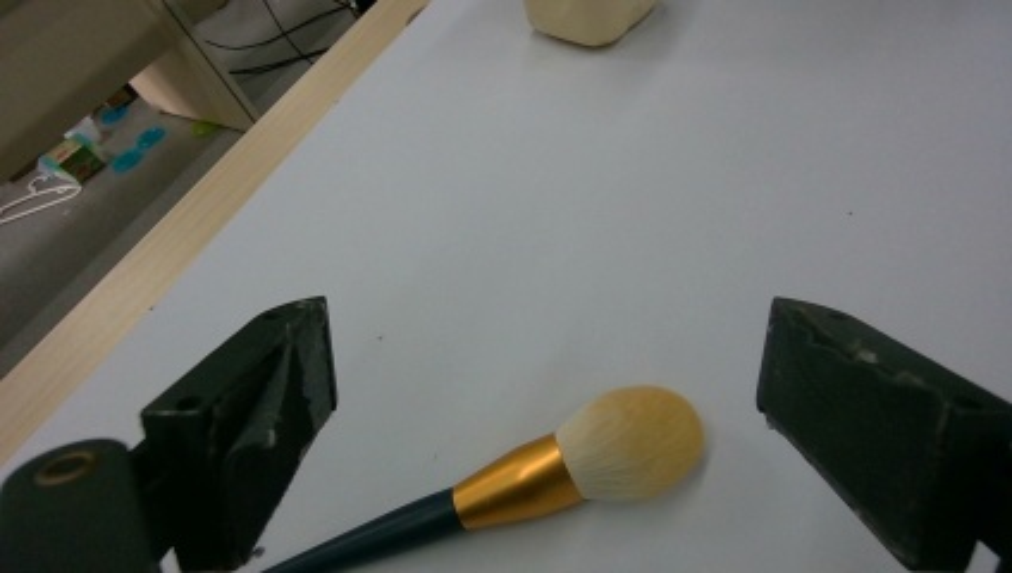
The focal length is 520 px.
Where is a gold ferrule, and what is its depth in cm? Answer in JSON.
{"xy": [521, 488], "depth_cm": 19.3}
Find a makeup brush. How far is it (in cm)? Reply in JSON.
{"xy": [624, 447], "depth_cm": 18.5}
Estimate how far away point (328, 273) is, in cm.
31.0
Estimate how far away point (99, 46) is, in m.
1.225
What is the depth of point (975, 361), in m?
0.203
